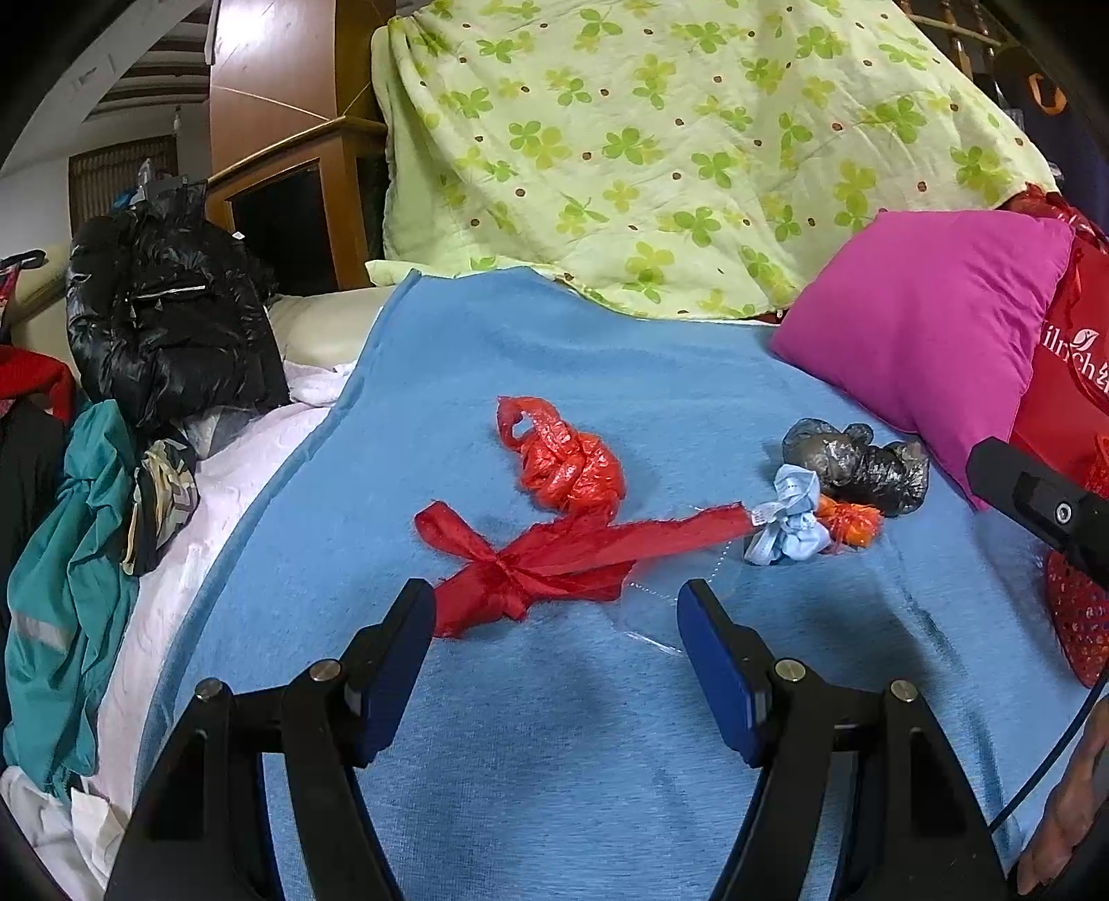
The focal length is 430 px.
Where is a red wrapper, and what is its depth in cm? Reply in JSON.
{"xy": [572, 473], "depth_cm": 28.2}
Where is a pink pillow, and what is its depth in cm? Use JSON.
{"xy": [910, 361], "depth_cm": 30.6}
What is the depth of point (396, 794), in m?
0.150
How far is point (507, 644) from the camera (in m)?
0.220
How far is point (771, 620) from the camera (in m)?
0.215
